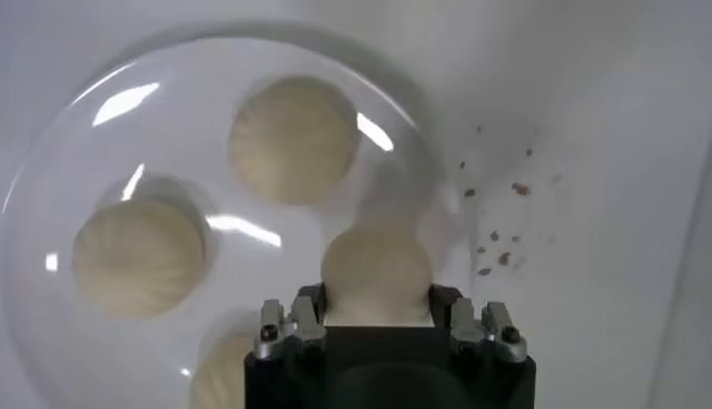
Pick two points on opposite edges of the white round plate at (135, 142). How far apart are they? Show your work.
Actual span ≈ 19.7 cm
Edge pixels: (143, 57), (255, 320)
Span in the image = sqrt((255 - 143)^2 + (320 - 57)^2) = 286 px
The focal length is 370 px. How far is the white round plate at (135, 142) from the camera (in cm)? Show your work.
Depth = focal length * actual span / span in the image = 370 * 19.7 / 286 = 25.5 cm
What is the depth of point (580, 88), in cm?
29.1
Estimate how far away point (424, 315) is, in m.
0.23
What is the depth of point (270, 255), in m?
0.28
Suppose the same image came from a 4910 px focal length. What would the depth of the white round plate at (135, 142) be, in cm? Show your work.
Depth = focal length * actual span / span in the image = 4910 * 19.7 / 286 = 338.2 cm
